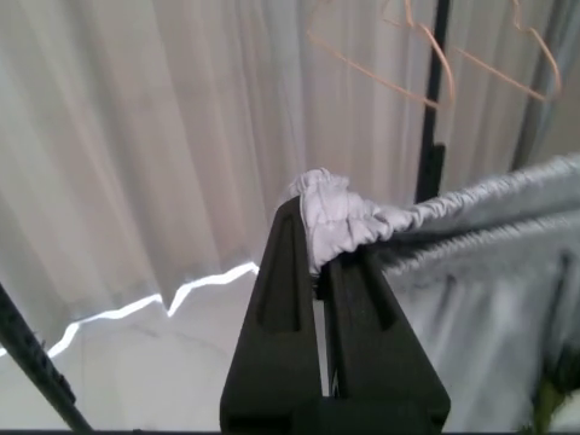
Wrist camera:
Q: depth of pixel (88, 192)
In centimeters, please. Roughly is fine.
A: The z-distance from the camera to pixel (88, 192) is 115 centimeters.
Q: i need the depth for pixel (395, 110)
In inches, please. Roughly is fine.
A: Pixel (395, 110) lies at roughly 56 inches from the camera.
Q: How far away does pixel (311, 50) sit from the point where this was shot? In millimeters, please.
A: The camera is separated from pixel (311, 50) by 1197 millimeters.
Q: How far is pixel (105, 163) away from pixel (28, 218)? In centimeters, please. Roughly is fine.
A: Measured in 3D, the distance from pixel (105, 163) to pixel (28, 218) is 28 centimeters.
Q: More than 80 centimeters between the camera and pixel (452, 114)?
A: yes
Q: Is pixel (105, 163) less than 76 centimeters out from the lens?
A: no
